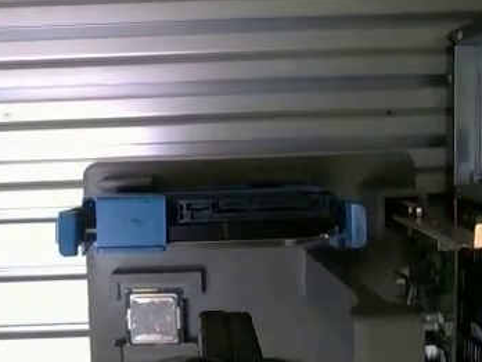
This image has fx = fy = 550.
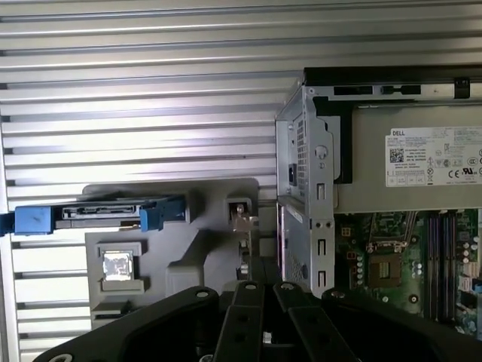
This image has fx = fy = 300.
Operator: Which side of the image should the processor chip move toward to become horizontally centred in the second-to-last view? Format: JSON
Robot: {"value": "right"}
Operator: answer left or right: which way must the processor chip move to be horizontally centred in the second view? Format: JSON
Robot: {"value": "right"}
